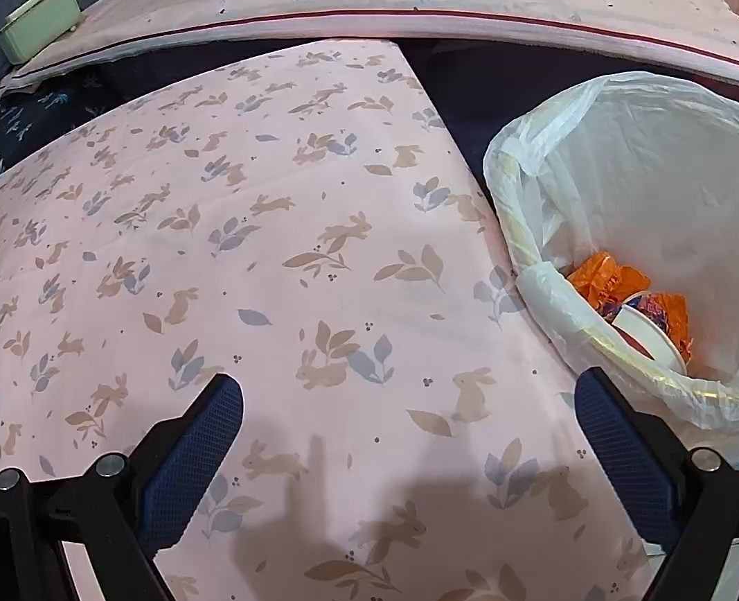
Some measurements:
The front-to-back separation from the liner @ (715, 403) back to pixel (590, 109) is 126 millimetres.
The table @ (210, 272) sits 238 millimetres from the camera.
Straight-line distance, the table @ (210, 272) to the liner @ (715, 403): 267 millimetres.
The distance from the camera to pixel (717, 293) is 295 millimetres.
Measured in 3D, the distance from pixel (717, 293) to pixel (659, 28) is 257 millimetres.
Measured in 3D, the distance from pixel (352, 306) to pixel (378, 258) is 31 millimetres.
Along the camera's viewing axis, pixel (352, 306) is 210 millimetres out.
